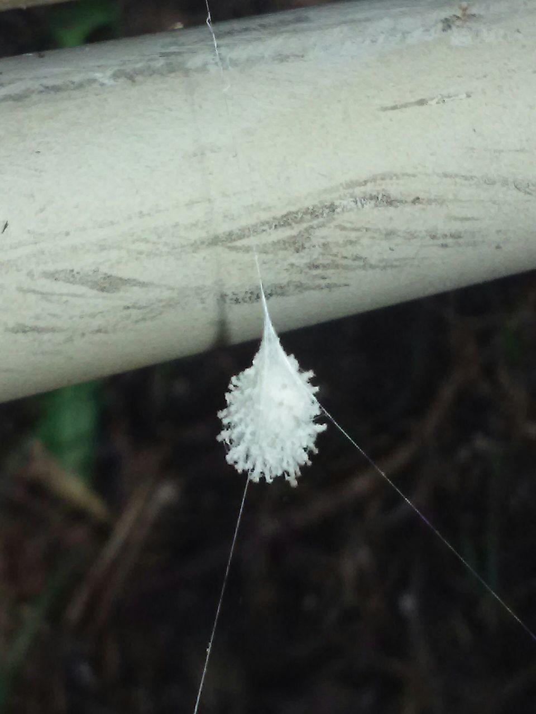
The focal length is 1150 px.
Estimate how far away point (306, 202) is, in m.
0.08
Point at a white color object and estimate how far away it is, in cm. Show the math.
Location: (270, 413)
Edges: (263, 293), (268, 482)
Span in pixels = sqrt((268 - 263)^2 + (482 - 293)^2) = 189 px
Actual span: about 1.5 cm
Distance = focal length * actual span / span in pixels = 1150 * 1.5 / 189 = 9.1 cm
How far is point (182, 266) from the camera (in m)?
0.08
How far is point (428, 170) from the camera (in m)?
0.08
